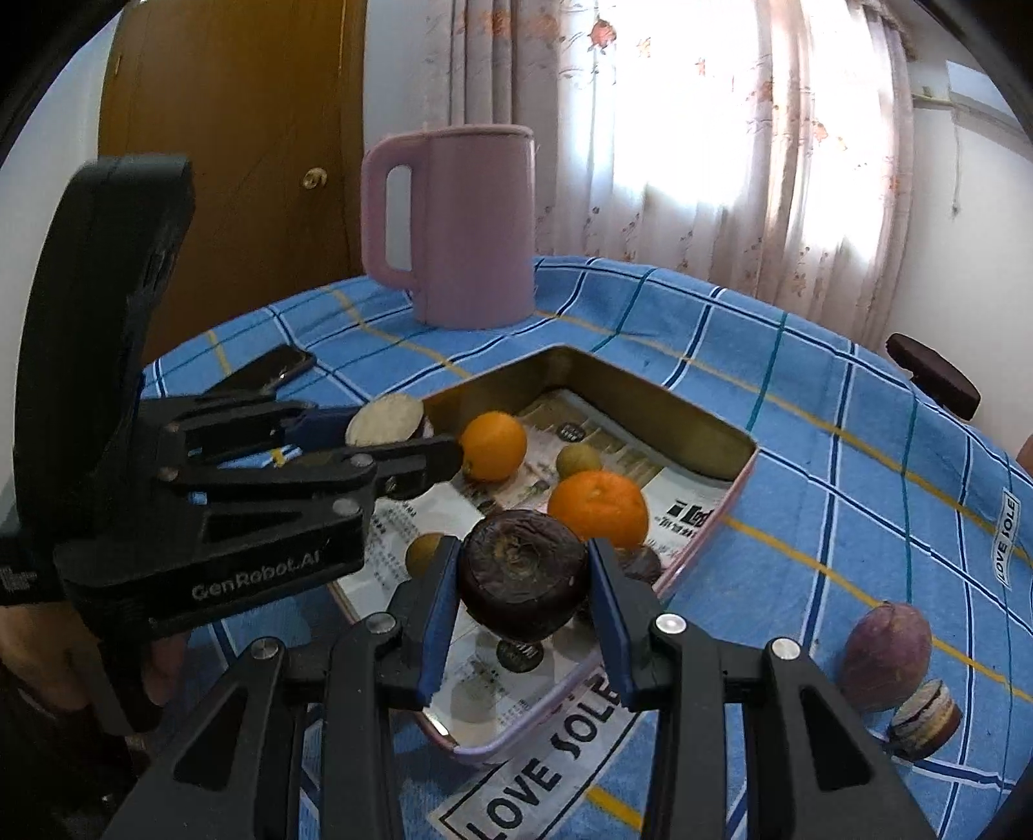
Which way should I slide the crop box to centre the tray seen at [690, 462], right or left?
right
Suppose a depth sensor read the dark brown round fruit seen at [521, 561] as exactly as far away as the pink pitcher, and the reading for the pink pitcher was accurate. Was the reading for the dark brown round fruit seen at [521, 561] too low or too high?
too high
Judging sizes from this photo as if everything were the same distance away, would you underestimate or overestimate the size of the dark brown round fruit seen at [521, 561] relative to the pink pitcher?
overestimate
